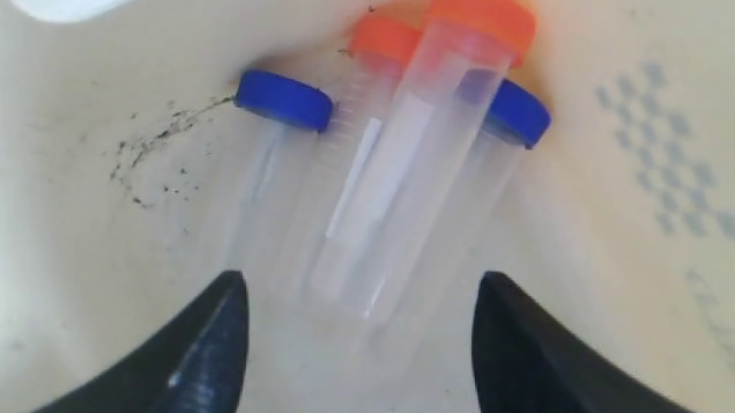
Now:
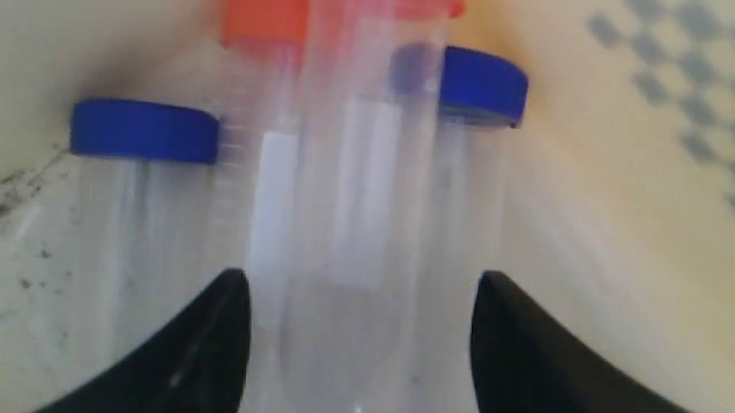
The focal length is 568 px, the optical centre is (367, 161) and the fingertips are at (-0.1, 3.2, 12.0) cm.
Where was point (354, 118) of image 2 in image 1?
[429, 118]
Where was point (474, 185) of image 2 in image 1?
[485, 182]
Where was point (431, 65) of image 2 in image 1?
[488, 93]
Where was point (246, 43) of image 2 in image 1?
[365, 56]
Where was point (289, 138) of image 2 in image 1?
[381, 124]
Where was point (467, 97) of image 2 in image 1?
[505, 119]
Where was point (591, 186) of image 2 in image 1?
[578, 203]
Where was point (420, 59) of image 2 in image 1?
[482, 87]
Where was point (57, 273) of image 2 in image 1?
[188, 186]
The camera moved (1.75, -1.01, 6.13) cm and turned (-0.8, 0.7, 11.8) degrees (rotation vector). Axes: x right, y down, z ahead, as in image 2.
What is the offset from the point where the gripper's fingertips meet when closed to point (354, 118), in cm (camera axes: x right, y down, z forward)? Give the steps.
Match in image 1: (429, 118)
Lens distortion: small
With the camera's turn undone = (429, 118) rotated by (0.8, -0.7, -11.8) degrees = (411, 99)
Disparity in x = 411 − 354 = 57 px
Pixels from centre = 411 − 367 = 44 px
Depth = (focal length × move right − pixels from centre × move ahead) / disparity = (568 × 1.75 − 44 × 6.13) / 57 = (994 − 269.72) / 57 = 724.28 / 57 = 12.7 cm
Right of the camera = (x − centre x) × depth / focal length = (354 − 367) × 12.7 / 568 = -0.3 cm
Down from the camera = (y − centre y) × depth / focal length = (118 − 161) × 12.7 / 568 = -1.0 cm
Offset = (right, down, depth) − fingertips = (-0.3, -1.0, 12.7) − (-0.1, 3.2, 12.0) = (-0.2, -4.2, 0.7) cm
Between the fingers? no
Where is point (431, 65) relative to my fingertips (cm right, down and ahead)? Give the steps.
Match in image 1: (488, 93)
Lens distortion: small
With the camera's turn undone = (488, 93) rotated by (0.8, -0.7, -11.8) degrees = (464, 63)
Disparity in x = 464 − 431 = 33 px
Pixels from centre = 464 − 367 = 97 px
Depth = (focal length × move right − pixels from centre × move ahead) / disparity = (568 × 1.75 − 97 × 6.13) / 33 = (994 − 594.61) / 33 = 399.39 / 33 = 12.1 cm
Right of the camera = (x − centre x) × depth / focal length = (431 − 367) × 12.1 / 568 = 1.4 cm
Down from the camera = (y − centre y) × depth / focal length = (65 − 161) × 12.1 / 568 = -2.0 cm
Offset = (right, down, depth) − fingertips = (1.4, -2.0, 12.1) − (-0.1, 3.2, 12.0) = (1.5, -5.2, 0.1) cm
Between the fingers? no
